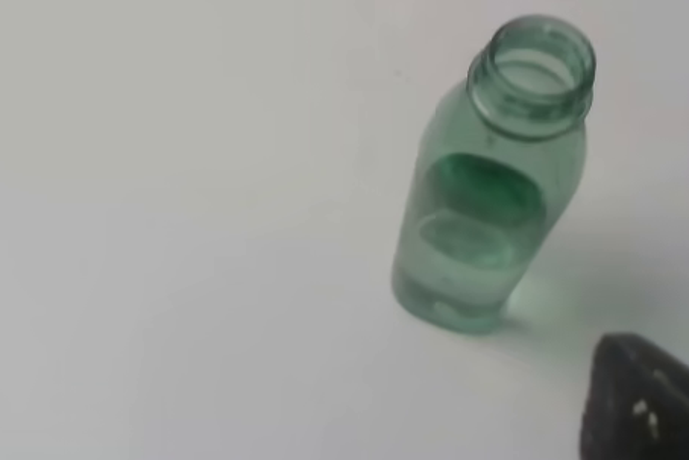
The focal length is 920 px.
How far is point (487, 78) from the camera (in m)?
0.348
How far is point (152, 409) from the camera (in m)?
0.484
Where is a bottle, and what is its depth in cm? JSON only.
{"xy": [503, 146], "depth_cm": 36.3}
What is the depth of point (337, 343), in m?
0.501
